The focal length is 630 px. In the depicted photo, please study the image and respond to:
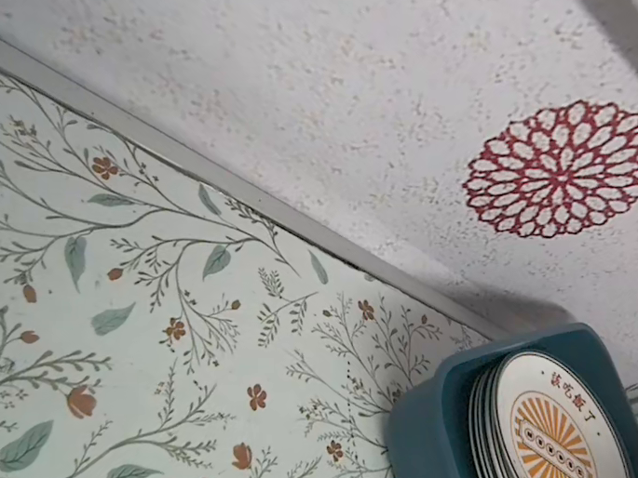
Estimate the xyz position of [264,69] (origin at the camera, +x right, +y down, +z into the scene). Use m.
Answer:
(-0.038, -0.114, 0.459)

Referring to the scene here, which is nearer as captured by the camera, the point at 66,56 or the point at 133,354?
the point at 133,354

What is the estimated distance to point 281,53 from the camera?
1.472ft

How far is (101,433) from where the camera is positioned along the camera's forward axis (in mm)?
356

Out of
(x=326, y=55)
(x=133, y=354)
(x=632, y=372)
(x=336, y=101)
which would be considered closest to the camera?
(x=133, y=354)

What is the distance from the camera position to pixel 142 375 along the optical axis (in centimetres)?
38.5

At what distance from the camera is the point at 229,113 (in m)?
0.495

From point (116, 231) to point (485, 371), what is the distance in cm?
34.5

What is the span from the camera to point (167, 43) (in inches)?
17.56

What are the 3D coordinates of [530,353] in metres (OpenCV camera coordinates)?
(0.204, 0.104, 0.582)

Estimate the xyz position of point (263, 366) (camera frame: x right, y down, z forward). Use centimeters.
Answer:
(-3.8, 8.5, 44.5)

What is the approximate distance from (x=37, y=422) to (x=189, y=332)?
4.17 inches

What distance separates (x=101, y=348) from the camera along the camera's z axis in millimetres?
376

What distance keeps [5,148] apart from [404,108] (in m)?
0.269

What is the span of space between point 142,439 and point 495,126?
1.093ft

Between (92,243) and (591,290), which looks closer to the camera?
(92,243)

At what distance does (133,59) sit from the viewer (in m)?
0.459

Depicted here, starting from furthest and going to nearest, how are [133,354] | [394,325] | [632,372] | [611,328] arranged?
1. [632,372]
2. [611,328]
3. [394,325]
4. [133,354]

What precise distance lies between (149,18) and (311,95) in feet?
0.393

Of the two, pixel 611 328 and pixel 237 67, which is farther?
pixel 611 328

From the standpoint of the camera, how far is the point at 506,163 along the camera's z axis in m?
0.524

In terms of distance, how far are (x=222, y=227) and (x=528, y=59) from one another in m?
0.252

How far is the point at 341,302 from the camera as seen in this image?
20.64 inches
